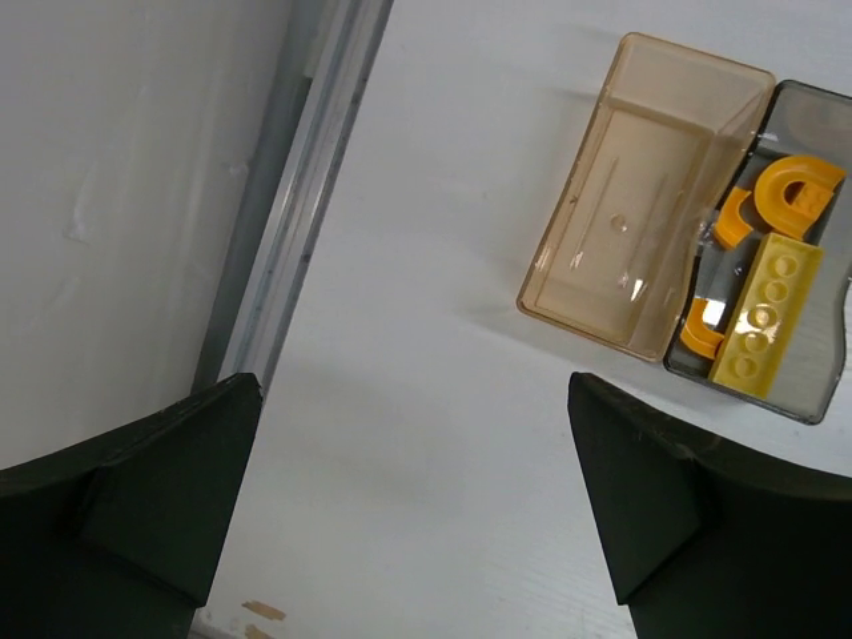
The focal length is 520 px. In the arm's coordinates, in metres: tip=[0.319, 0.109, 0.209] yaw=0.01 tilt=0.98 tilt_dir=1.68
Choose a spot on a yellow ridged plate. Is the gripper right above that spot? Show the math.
Yellow ridged plate: pixel (766, 313)
Going straight down, the gripper lands at: (466, 376)
Gap right in the picture ~ 0.178 m
Gap up in the picture ~ 0.036 m
Picture right, in the arm's axes = (cos(yaw), sin(yaw)) = (cos(0.01), sin(0.01)) = (1.000, 0.010)
Picture up, in the arm's axes = (-sin(yaw), cos(yaw)) = (-0.010, 1.000)
Move = gap right * picture right + gap up * picture up = 0.178 * (1.000, 0.010) + 0.036 * (-0.010, 1.000) = (0.178, 0.038) m
Target = tip + move = (0.319, 0.109) + (0.178, 0.038) = (0.497, 0.147) m
Length of the move = sqrt(0.178**2 + 0.038**2) = 0.182 m
Lined up (within 0.02 m)? 0.182 >= 0.02, so no
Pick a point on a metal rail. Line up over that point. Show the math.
Metal rail: pixel (286, 200)
Going straight down, the gripper lands at: (466, 376)
Gap right in the picture ~ -0.139 m
Gap up in the picture ~ 0.134 m
Picture right, in the arm's axes = (cos(yaw), sin(yaw)) = (cos(0.01), sin(0.01)) = (1.000, 0.010)
Picture up, in the arm's axes = (-sin(yaw), cos(yaw)) = (-0.010, 1.000)
Move = gap right * picture right + gap up * picture up = -0.139 * (1.000, 0.010) + 0.134 * (-0.010, 1.000) = (-0.140, 0.133) m
Target = tip + move = (0.319, 0.109) + (-0.140, 0.133) = (0.179, 0.242) m
Length of the move = sqrt((-0.140)**2 + 0.133**2) = 0.193 m
Lined up before moving (within 0.02 m)? 0.193 >= 0.02, so no
